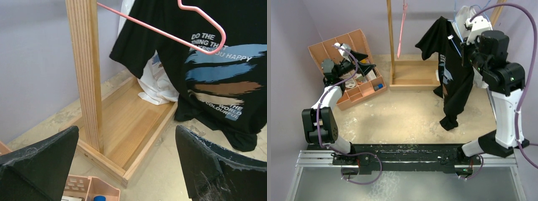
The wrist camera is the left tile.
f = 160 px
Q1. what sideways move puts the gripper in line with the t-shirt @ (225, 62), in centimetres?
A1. right by 26cm

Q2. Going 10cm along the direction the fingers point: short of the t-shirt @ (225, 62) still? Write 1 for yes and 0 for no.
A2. 1

